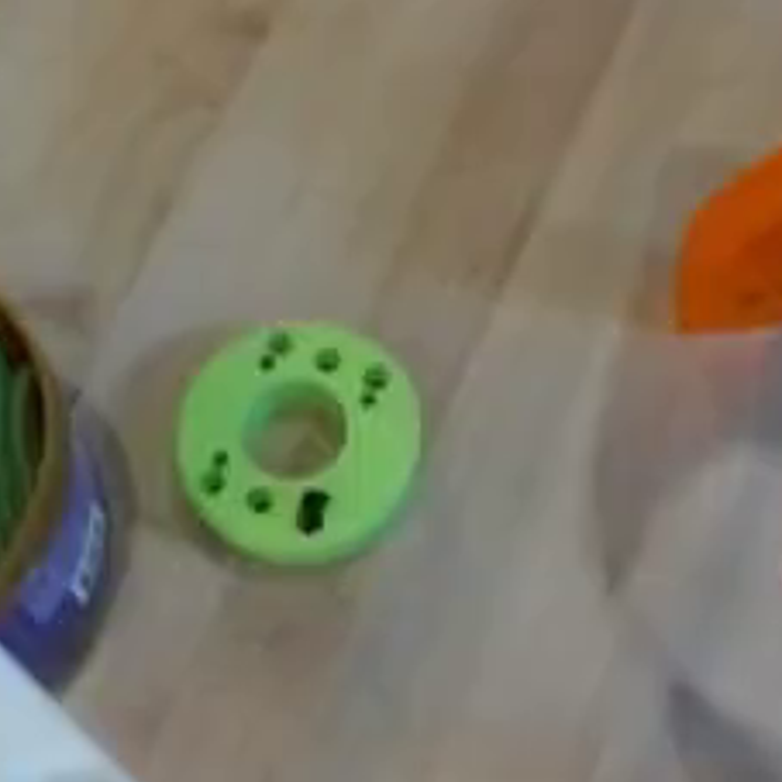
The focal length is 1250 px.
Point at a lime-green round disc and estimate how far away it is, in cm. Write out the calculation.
Pixel: (308, 518)
Endpoints: (177, 444), (418, 444)
Size in the image = 418 - 177 = 241 px
True size ≈ 8.8 cm
Depth = focal length * true size / size in the image = 1250 * 8.8 / 241 = 45.6 cm
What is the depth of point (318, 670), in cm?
43.7
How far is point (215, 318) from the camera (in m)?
0.506
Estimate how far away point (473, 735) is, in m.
0.417
